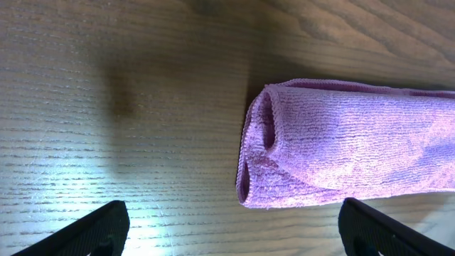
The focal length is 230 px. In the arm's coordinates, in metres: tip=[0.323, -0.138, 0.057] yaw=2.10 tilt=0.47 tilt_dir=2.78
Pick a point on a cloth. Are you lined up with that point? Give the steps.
Cloth: pixel (345, 139)
Going straight down, the gripper lands at: (191, 162)
Offset right in the picture: about 0.090 m
Offset up in the picture: about 0.018 m
Picture right, in the arm's axes = (cos(yaw), sin(yaw)) = (cos(2.10), sin(2.10)) = (-0.505, 0.863)
Picture up, in the arm's axes = (-sin(yaw), cos(yaw)) = (-0.863, -0.505)
Move = offset right * picture right + offset up * picture up = 0.090 * (-0.505, 0.863) + 0.018 * (-0.863, -0.505) = (-0.061, 0.069) m
New position = tip + move = (0.323, -0.138) + (-0.061, 0.069) = (0.262, -0.069) m
Length of the move = sqrt((-0.061)^2 + 0.069^2) = 0.092 m
Lined up (within 0.02 m)? 0.092 >= 0.02, so no
